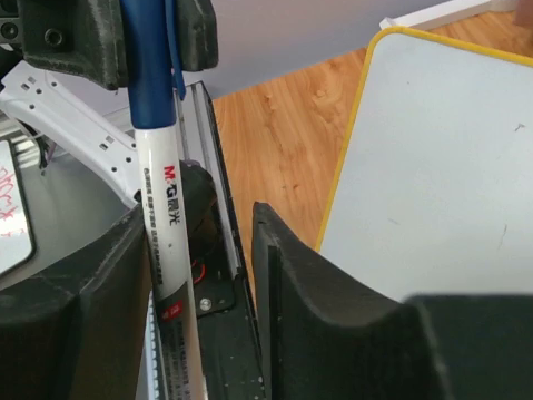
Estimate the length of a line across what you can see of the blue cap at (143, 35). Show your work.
Actual span ≈ 1.1 cm
Edges: (125, 38), (174, 32)
Apparent span = √((174 - 125)² + (38 - 32)²) = 49 px
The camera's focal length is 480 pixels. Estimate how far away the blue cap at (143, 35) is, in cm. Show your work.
Depth = focal length · actual span / apparent span = 480 · 1.1 / 49 = 10.8 cm
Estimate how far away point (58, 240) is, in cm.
71.0
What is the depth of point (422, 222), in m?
0.43
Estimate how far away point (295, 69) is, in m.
0.84
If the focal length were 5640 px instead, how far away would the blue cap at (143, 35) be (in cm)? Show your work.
Depth = focal length · actual span / apparent span = 5640 · 1.1 / 49 = 126.6 cm
